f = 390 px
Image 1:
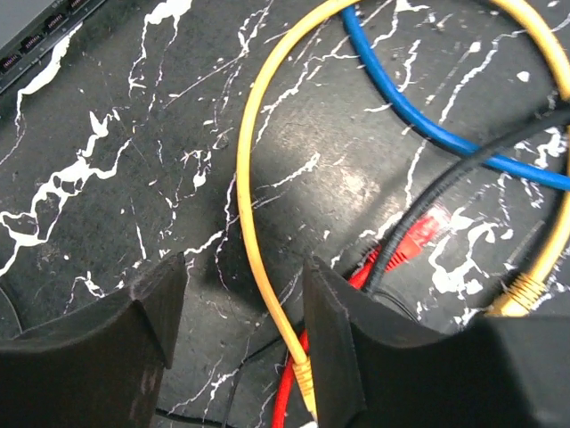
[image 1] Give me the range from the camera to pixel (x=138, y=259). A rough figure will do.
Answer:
8 in
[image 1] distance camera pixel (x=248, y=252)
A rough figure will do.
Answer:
7 in
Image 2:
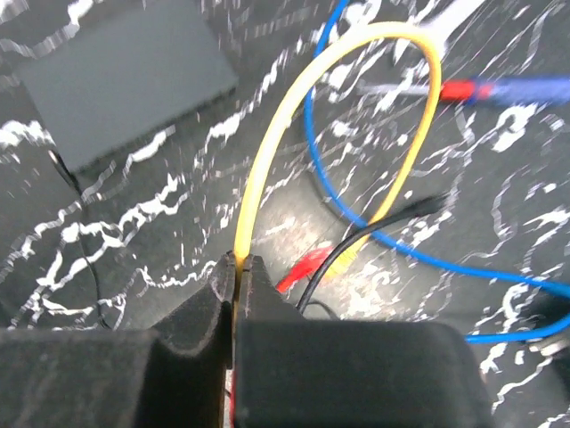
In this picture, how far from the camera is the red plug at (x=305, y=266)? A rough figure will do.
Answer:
13 in
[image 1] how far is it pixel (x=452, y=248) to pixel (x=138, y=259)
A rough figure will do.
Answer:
6 in
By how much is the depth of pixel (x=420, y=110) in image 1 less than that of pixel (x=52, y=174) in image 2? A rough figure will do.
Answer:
5 in
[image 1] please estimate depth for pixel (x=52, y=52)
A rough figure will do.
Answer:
7 in
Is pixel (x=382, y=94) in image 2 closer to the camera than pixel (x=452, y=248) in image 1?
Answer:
no
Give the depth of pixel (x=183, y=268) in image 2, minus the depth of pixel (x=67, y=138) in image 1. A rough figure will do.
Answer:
5 in
